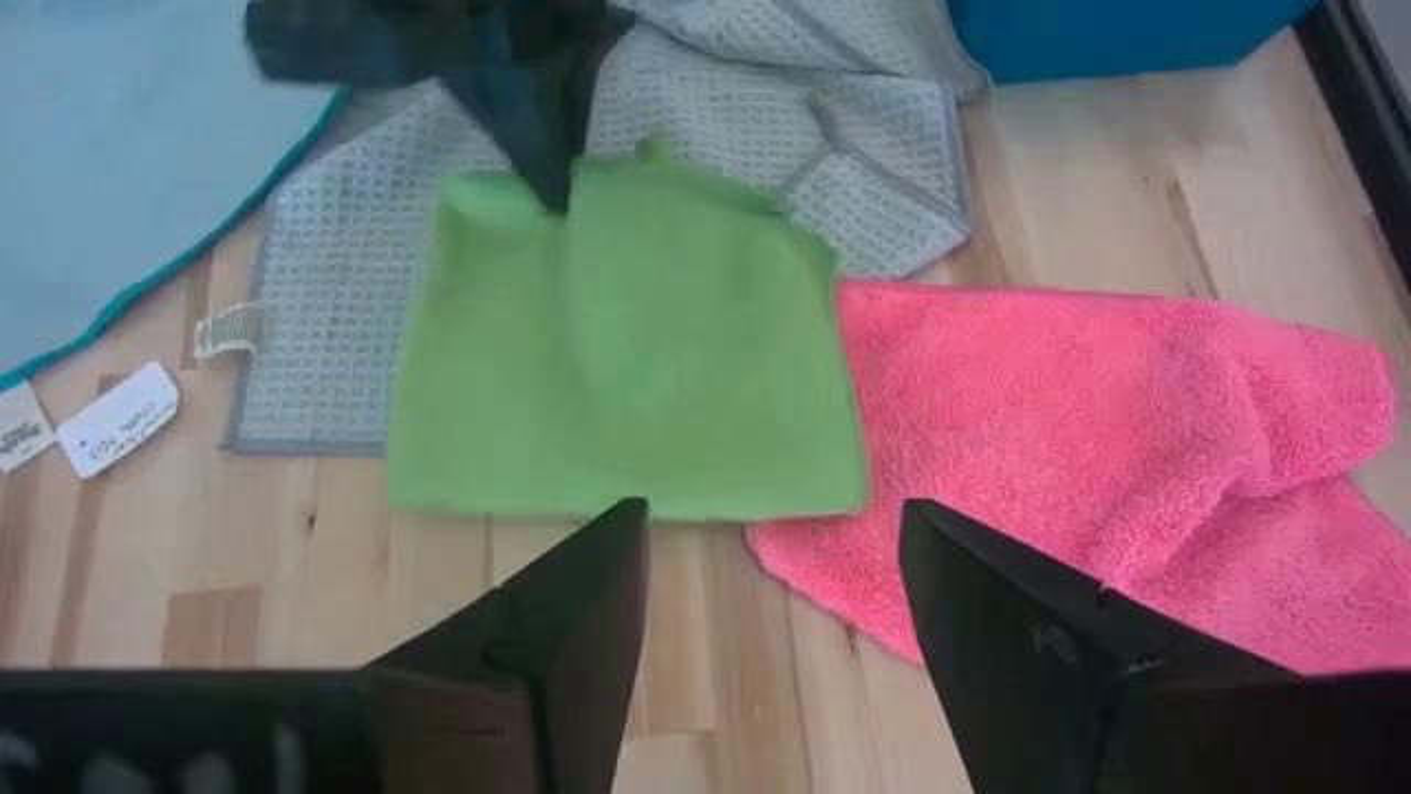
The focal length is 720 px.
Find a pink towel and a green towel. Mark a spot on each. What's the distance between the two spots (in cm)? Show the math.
Pink towel: at (1143, 428), depth ≈ 31.2 cm
Green towel: at (625, 367), depth ≈ 30.0 cm
Gap in the image plane ≈ 22.7 cm
Depth gap = 31.2 − 30.0 = 1.2 cm
Total distance = √(gap in the image plane² + depth gap²) = √(22.7² + 1.2²) = 22.7 cm
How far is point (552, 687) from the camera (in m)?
0.061
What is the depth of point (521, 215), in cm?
32.1
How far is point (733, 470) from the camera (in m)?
0.289
